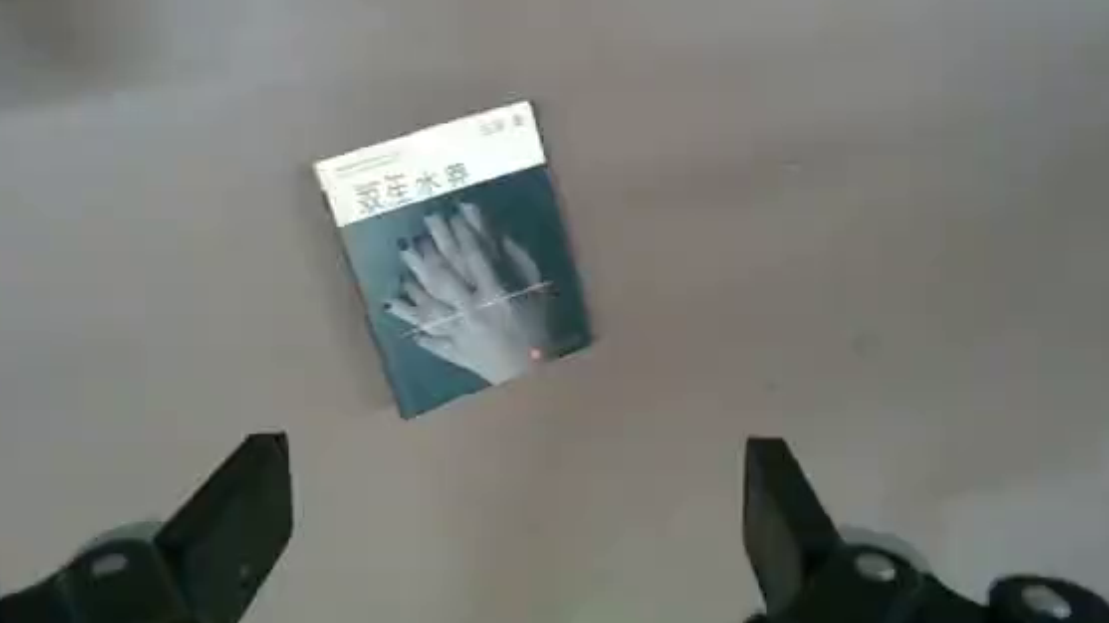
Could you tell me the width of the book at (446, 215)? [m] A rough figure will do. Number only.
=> 0.16
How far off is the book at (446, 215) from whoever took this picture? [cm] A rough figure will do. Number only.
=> 59
